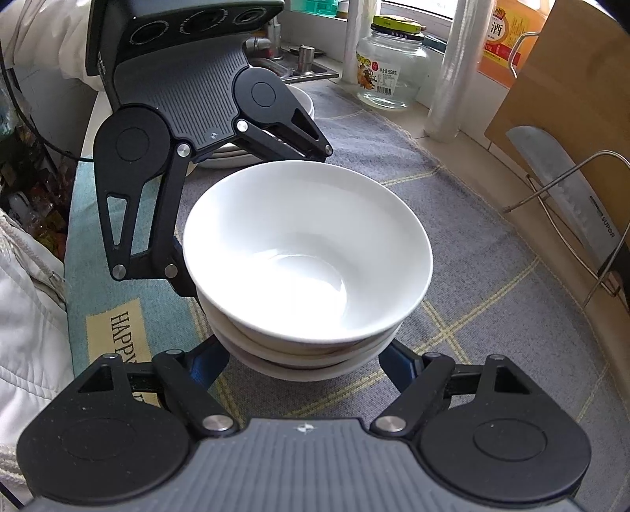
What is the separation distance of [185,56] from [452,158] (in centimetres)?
33.4

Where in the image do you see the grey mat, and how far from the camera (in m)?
(472,244), 0.247 m

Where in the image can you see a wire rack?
(556, 180)

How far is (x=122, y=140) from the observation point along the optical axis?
0.378ft

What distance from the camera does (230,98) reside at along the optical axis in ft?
0.464

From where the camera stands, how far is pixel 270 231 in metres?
0.150

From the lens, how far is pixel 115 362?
0.248 feet

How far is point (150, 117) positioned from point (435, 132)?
367mm

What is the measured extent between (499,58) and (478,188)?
0.695 ft

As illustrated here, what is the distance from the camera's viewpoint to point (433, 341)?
0.629ft

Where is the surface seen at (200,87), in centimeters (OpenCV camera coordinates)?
(-5.7, -9.8, 13.0)

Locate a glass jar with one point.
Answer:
(389, 66)

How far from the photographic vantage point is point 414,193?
0.282 m

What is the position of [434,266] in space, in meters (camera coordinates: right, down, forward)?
(0.109, -0.002, 0.231)

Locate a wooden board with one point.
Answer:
(571, 79)

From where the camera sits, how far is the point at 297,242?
15.6cm

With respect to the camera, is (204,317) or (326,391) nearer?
(326,391)

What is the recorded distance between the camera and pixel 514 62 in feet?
0.804

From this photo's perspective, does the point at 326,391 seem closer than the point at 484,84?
Yes

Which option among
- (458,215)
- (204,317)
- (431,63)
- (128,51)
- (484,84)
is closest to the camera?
(128,51)

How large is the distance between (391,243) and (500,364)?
0.078 meters
